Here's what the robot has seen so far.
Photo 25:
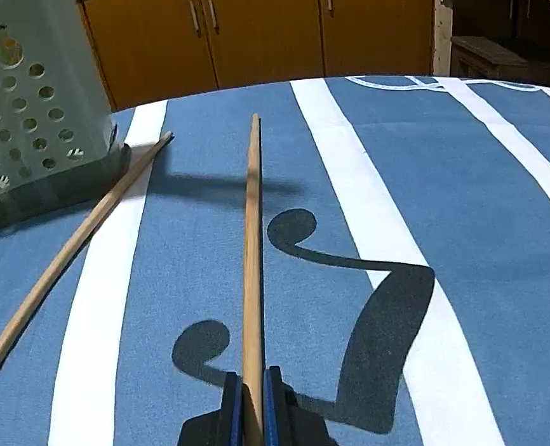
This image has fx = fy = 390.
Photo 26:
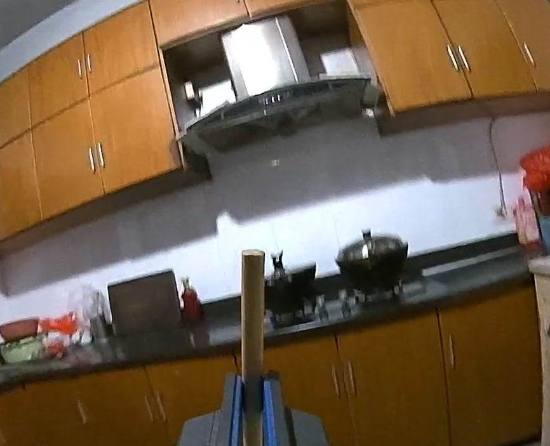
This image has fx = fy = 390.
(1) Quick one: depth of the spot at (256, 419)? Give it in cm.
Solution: 10.7cm
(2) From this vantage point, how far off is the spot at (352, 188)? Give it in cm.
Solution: 194.8cm
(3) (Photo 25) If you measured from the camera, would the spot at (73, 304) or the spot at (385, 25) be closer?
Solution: the spot at (73, 304)
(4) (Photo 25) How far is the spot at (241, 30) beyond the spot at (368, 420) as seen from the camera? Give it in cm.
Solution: 111.0cm
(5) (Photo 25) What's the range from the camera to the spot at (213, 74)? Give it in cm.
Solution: 132.5cm
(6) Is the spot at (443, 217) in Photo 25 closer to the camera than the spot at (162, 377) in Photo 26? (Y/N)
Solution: Y
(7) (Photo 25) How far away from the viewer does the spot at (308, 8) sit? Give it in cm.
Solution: 119.7cm
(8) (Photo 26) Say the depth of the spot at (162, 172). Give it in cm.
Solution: 170.1cm
